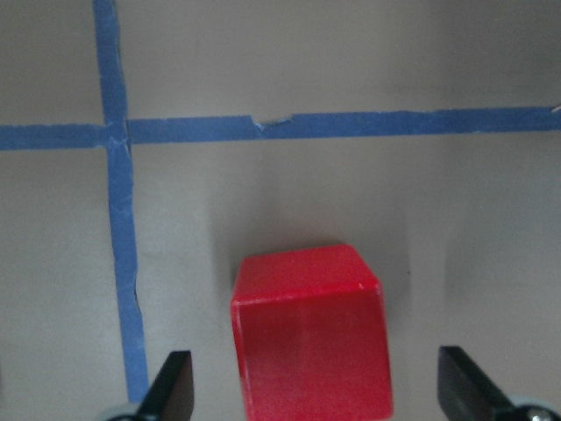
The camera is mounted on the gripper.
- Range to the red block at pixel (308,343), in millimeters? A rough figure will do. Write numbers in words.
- One hundred twenty-six millimetres
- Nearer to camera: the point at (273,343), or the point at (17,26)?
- The point at (273,343)
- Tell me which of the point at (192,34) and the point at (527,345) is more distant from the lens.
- The point at (527,345)
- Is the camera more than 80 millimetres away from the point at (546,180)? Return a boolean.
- True
